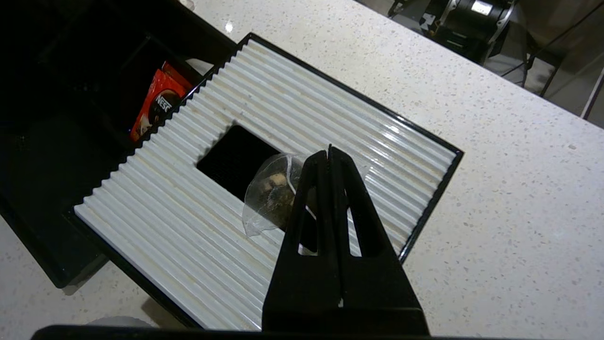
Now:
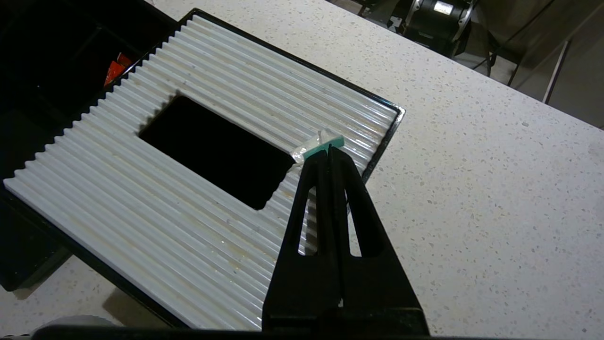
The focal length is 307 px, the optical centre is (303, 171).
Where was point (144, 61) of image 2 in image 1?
[201, 88]
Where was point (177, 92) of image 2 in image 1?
[234, 122]
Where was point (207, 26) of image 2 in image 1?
[262, 51]
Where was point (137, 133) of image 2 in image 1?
[195, 164]
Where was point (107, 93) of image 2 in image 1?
[167, 121]
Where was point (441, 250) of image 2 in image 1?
[476, 275]
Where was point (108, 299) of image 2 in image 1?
[146, 301]
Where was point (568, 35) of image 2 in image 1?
out of view
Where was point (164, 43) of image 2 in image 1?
[220, 69]
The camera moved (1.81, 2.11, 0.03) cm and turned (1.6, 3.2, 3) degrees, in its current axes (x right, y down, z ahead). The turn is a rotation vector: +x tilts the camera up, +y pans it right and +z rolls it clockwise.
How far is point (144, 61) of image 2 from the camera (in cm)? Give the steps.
Same point in image 1: (201, 88)
Lens distortion: small
With the camera's turn undone = (201, 88) rotated by (-1.6, -3.2, -3) degrees = (178, 101)
Parallax in y = 101 − 61 = 40 px
Pixels from centre = 101 − 171 = -70 px
Depth = (focal length × move down − pixels from centre × move ahead) / parallax = (307 × 2.11 − (-70) × 0.03) / 40 = (647.77 − (-2.1)) / 40 = 649.87 / 40 = 16.2 cm
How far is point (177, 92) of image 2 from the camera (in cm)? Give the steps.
Same point in image 1: (234, 122)
Lens distortion: small
With the camera's turn undone = (234, 122) rotated by (-1.6, -3.2, -3) degrees = (214, 134)
Parallax in y = 134 − 92 = 42 px
Pixels from centre = 134 − 171 = -37 px
Depth = (focal length × move down − pixels from centre × move ahead) / parallax = (307 × 2.11 − (-37) × 0.03) / 42 = (647.77 − (-1.11)) / 42 = 648.88 / 42 = 15.4 cm
